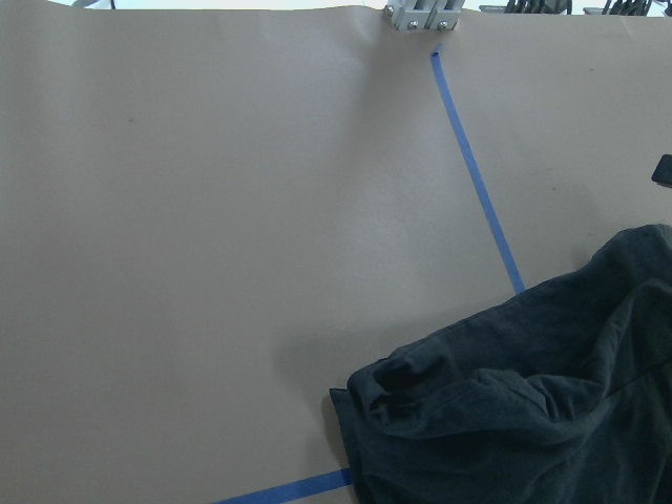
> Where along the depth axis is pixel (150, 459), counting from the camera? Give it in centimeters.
Looks like 29.3 centimeters.
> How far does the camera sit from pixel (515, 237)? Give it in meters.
0.413 meters, roughly.
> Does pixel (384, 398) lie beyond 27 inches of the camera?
No.
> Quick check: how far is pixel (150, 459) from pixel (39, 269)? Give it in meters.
approx 0.144 meters
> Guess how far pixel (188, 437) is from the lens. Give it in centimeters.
It's 30.2 centimeters away.
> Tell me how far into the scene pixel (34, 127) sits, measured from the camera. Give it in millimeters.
About 360 millimeters.
